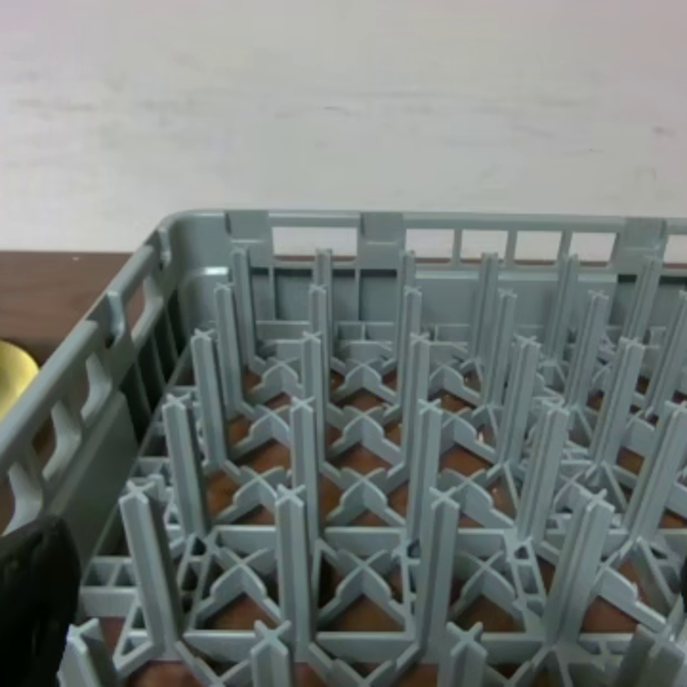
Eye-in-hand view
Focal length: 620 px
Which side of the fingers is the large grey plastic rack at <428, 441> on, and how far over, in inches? Right 0.9in
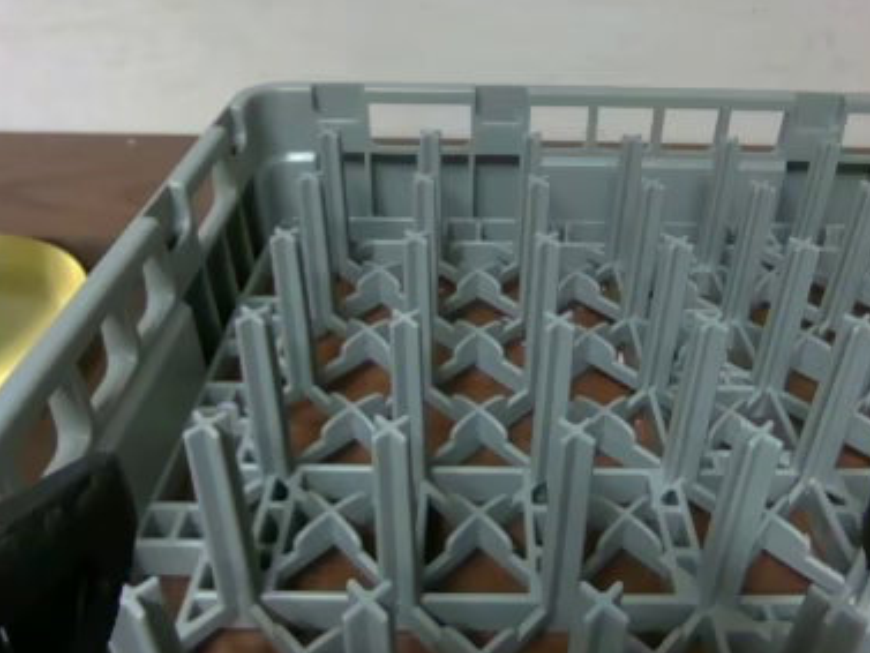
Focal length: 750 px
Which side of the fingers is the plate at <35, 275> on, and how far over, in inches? Left 10.1in
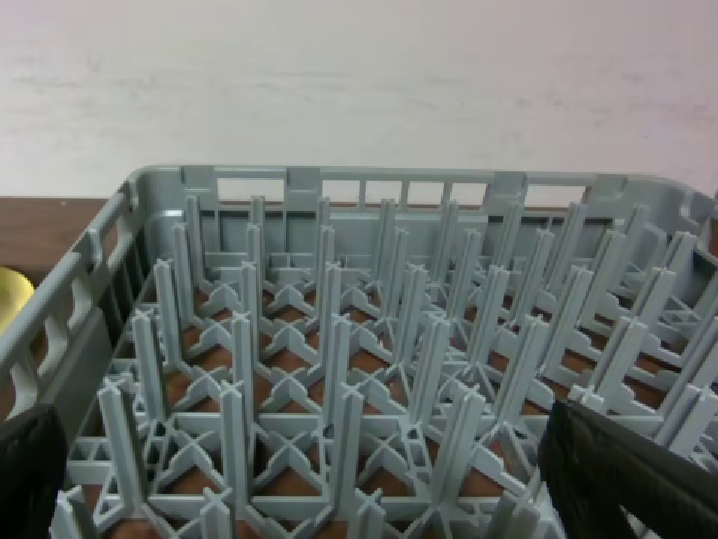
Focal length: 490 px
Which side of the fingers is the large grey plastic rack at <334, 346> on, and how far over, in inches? Right 0.8in
